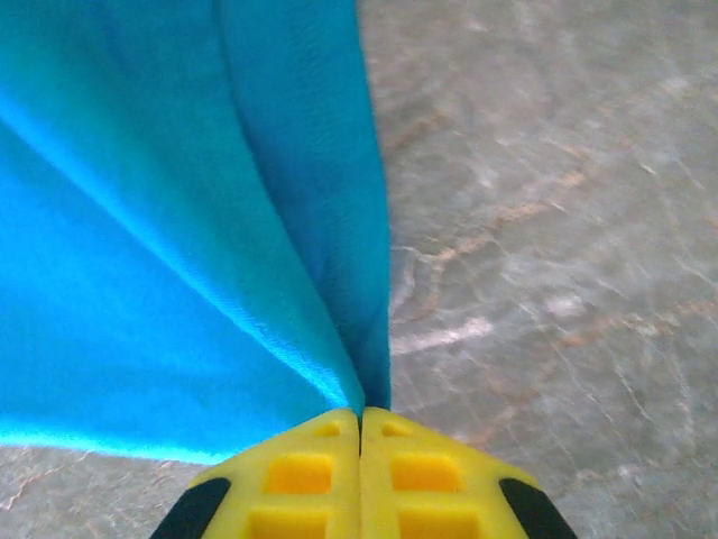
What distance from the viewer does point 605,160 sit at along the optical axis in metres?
0.125

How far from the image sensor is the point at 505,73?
123 mm

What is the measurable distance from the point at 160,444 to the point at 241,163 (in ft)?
0.364

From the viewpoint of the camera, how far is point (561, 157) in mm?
127

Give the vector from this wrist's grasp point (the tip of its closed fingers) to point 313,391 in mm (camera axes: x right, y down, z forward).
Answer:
(-18, 8, 58)

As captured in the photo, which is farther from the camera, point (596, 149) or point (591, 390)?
point (591, 390)

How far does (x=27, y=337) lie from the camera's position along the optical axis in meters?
0.160

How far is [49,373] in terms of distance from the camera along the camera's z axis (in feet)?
0.535

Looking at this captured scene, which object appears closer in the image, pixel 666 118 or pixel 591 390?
pixel 666 118

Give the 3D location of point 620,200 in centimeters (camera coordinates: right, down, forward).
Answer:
(7.6, -1.9, 12.8)

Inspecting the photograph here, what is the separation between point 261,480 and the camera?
6.4 centimetres

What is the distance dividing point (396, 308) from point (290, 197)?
5.0 centimetres

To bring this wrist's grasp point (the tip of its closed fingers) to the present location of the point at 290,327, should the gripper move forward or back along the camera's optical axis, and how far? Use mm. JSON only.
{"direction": "forward", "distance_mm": 43}

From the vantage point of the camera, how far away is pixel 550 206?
131 mm

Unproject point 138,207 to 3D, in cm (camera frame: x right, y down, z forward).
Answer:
(-6.9, -1.8, 13.5)

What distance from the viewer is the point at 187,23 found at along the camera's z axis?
5.08 inches

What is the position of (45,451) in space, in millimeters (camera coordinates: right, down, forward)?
(-135, 79, 184)

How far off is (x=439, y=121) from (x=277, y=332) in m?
0.080

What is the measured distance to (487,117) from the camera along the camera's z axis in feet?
0.415

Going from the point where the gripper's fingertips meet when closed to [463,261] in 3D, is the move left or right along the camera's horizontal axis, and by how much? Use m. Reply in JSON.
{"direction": "right", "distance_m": 0.031}

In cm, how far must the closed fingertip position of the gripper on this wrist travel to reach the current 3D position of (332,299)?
5.5

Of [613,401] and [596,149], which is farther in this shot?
[613,401]

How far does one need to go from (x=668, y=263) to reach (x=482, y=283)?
5.5 cm

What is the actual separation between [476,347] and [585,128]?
74 mm

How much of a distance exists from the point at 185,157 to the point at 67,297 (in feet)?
0.228
